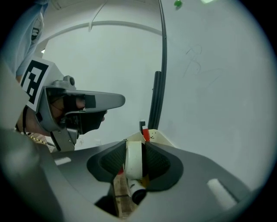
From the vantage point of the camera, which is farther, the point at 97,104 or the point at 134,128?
the point at 134,128

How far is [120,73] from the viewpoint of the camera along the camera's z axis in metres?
0.659

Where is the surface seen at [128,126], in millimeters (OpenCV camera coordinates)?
(-125, 211, 817)

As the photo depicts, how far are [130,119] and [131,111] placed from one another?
0.100 metres

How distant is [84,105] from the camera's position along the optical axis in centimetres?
8.2

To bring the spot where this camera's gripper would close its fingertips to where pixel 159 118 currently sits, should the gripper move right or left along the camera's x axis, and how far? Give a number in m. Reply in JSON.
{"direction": "right", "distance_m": 0.064}

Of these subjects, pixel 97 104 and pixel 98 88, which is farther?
pixel 98 88

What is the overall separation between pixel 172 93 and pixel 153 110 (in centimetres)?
7.0

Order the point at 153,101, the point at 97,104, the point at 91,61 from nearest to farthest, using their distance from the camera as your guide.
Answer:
the point at 97,104 → the point at 153,101 → the point at 91,61

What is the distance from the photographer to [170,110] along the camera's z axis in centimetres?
14.0

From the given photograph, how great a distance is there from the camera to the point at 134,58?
65.3 cm

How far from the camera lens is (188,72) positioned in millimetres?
90

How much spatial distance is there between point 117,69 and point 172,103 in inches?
29.21

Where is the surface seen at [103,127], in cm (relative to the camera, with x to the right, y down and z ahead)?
(-43.3, 21.0, 74.2)

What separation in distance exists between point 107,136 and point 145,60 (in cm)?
107.5

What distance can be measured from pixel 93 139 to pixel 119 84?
0.789 metres

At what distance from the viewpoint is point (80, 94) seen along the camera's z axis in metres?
0.076

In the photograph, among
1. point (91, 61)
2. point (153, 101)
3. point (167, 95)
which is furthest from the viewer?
point (91, 61)

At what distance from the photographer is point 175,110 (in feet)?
0.416

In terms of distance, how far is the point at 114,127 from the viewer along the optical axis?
2.540 ft

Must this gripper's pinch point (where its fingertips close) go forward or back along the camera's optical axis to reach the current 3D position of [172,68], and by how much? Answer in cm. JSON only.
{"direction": "forward", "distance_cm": 1.9}

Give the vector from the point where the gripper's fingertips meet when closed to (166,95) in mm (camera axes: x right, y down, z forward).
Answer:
(75, -90, 44)

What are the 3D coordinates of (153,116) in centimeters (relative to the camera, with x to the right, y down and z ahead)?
(4.2, 1.7, 18.3)

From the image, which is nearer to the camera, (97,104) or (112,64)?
(97,104)

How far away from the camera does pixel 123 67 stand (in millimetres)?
651

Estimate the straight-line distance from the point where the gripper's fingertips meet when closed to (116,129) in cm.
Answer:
75.8

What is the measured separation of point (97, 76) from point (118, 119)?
563 mm
